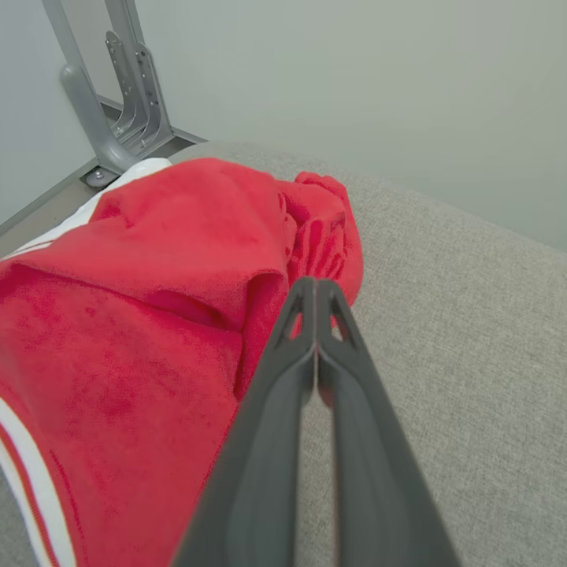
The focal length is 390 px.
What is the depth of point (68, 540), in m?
0.13
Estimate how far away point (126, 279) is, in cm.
13.1
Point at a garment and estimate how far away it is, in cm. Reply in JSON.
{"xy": [105, 331], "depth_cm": 13.2}
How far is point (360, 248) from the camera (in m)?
0.24
